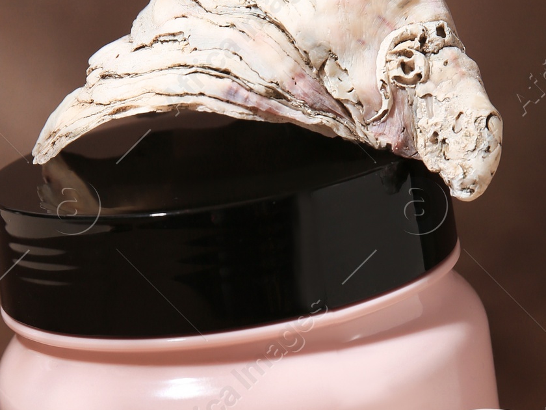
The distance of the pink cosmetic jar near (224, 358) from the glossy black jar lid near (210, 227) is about 1.0 in.
